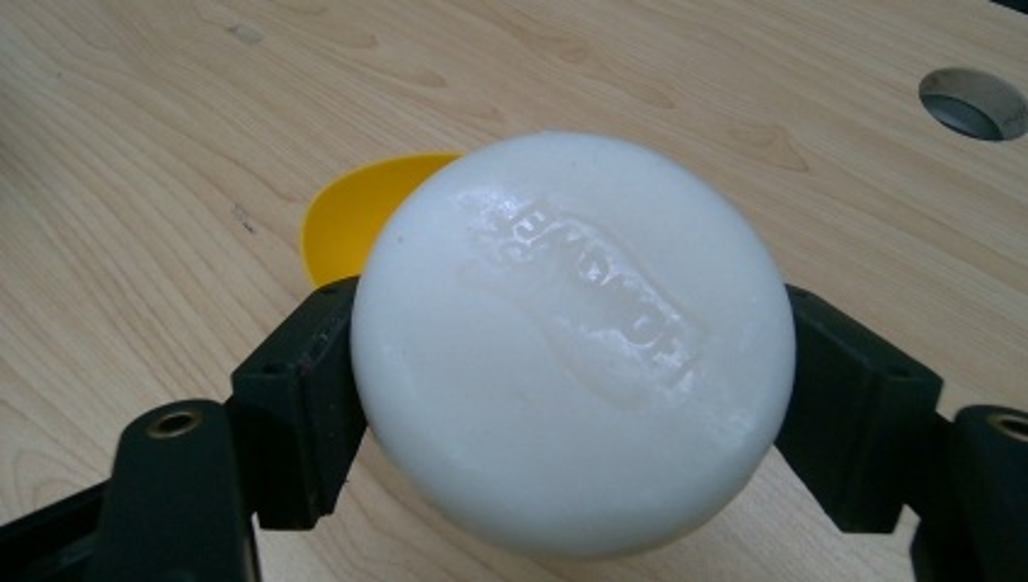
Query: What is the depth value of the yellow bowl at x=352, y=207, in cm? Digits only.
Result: 16.5
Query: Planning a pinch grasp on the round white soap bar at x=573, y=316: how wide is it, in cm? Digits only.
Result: 6.0
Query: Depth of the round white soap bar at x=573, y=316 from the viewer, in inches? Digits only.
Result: 2.7
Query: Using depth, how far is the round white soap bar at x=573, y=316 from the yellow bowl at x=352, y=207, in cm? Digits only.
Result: 11.6
